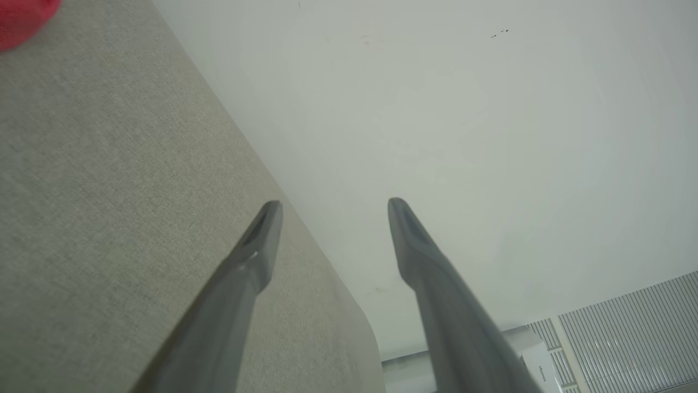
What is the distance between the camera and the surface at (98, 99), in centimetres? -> 19.5 centimeters
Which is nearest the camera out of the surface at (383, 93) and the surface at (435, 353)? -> the surface at (435, 353)
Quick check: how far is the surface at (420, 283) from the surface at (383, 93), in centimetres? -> 56.7 centimeters
